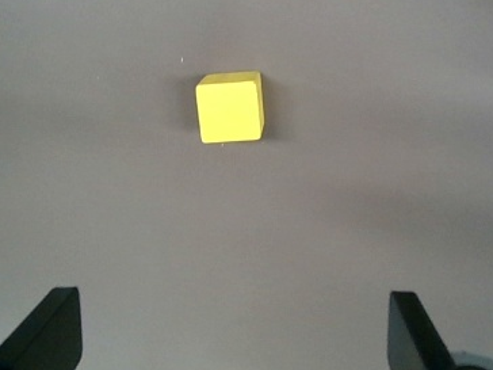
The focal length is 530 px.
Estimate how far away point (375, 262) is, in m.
0.507
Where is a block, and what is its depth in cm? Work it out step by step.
Position in the image: (229, 107)
Opposite edges: (197, 109), (263, 105)
Size in the image = √((263 - 197)² + (109 - 105)²) = 66 px
Actual size ≈ 5.4 cm
Distance from the camera = focal length · actual size / size in the image = 530 · 5.4 / 66 = 43.4 cm
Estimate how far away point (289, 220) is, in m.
0.500
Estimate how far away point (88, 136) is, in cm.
48.8
